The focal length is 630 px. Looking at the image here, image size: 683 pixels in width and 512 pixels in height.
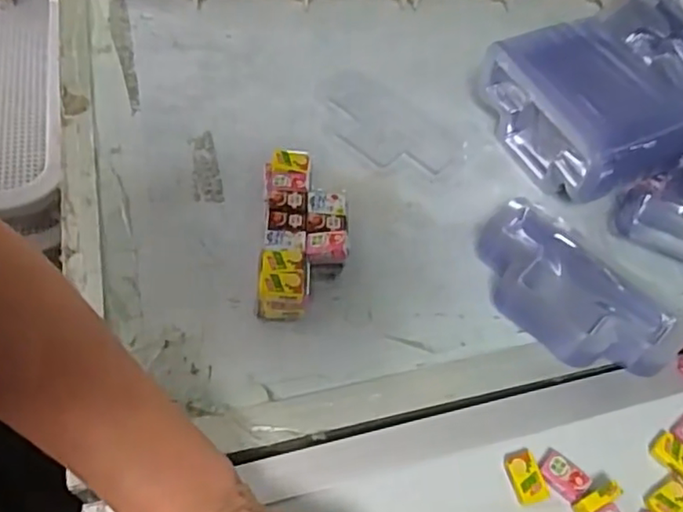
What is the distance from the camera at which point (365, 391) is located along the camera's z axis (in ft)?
1.259

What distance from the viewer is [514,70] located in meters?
0.489

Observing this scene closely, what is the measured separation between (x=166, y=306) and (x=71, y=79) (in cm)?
22.8

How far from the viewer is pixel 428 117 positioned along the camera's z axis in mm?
516

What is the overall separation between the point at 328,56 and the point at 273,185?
0.187 m

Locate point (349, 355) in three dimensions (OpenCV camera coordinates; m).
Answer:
(0.005, 0.063, 0.398)

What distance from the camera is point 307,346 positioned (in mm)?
400

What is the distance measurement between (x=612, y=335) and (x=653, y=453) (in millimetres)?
73

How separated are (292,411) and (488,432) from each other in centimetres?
11.7

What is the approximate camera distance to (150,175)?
1.542 ft

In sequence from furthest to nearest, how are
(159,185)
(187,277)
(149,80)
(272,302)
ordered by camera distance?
(149,80) > (159,185) > (187,277) > (272,302)

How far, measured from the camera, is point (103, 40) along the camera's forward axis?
55.7cm

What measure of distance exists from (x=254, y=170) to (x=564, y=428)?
279 mm

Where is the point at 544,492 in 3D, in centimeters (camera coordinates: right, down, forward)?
(11.3, 13.1, 34.4)

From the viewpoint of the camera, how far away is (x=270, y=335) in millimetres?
403

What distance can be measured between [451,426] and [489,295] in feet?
0.331

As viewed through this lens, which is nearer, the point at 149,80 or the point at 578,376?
the point at 578,376

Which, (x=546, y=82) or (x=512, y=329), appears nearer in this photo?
(x=512, y=329)

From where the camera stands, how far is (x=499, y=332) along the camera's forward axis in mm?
415

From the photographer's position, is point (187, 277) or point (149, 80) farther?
point (149, 80)

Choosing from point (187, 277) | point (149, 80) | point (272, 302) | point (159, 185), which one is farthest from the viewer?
point (149, 80)

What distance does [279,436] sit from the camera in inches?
14.27

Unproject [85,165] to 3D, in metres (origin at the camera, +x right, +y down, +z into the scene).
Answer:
(-0.190, -0.067, 0.473)
